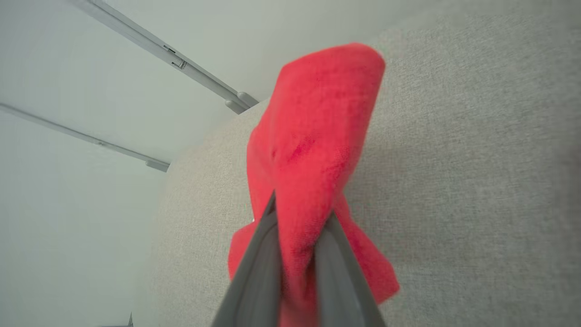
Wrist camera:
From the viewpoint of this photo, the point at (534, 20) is 13.7 cm away.
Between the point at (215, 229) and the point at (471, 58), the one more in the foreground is the point at (471, 58).
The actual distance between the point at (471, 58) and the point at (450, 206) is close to 10.9 cm.
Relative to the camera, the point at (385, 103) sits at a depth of 18.9 cm.
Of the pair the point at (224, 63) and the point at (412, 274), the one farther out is the point at (224, 63).
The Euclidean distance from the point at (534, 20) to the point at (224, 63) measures 65.6 cm.
